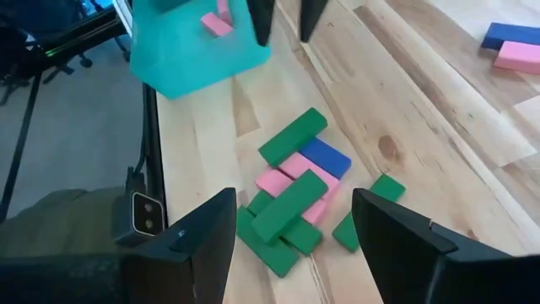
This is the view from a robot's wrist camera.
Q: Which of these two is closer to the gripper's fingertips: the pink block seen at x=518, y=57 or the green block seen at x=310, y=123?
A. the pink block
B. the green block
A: B
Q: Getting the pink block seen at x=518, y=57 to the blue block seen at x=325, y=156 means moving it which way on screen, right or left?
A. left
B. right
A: A
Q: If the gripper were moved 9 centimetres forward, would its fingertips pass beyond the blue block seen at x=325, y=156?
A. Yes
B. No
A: B
